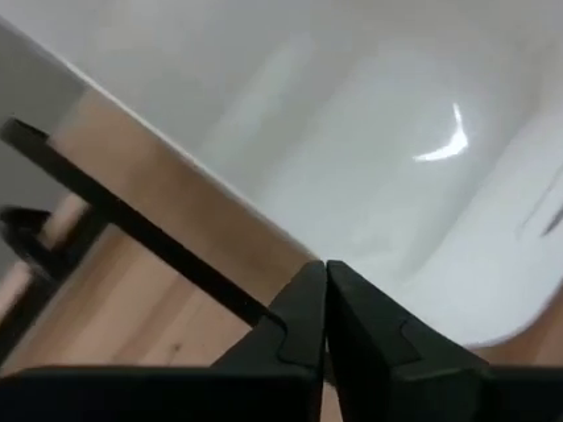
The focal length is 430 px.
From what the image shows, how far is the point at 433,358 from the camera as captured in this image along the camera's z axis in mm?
60

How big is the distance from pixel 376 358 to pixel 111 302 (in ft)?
1.165

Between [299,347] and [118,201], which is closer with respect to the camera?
[299,347]

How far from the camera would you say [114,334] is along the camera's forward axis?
14.69 inches

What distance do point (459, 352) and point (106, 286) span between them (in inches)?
14.33

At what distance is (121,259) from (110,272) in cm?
1.5

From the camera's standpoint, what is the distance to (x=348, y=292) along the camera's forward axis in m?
0.085

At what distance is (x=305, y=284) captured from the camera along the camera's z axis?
0.291 feet

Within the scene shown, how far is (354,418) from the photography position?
0.078m

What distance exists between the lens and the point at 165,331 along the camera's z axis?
372 mm

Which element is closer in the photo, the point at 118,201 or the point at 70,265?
the point at 118,201

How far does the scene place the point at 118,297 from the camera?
0.375m

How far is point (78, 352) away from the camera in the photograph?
37.2cm

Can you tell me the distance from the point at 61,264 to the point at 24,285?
3.6 cm

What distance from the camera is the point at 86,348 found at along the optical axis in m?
0.372

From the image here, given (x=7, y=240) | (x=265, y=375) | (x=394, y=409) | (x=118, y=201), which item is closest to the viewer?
(x=265, y=375)

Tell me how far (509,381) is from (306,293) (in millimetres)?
51

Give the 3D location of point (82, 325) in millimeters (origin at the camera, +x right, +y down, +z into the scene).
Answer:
(-173, 99, 374)

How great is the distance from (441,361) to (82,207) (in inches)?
14.63

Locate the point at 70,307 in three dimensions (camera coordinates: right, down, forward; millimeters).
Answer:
(-184, 84, 375)

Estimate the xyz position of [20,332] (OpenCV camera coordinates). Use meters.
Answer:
(-0.223, 0.104, 0.367)

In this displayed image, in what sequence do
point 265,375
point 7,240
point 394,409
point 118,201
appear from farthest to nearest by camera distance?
point 7,240 > point 118,201 > point 394,409 > point 265,375

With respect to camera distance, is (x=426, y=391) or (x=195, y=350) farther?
(x=195, y=350)
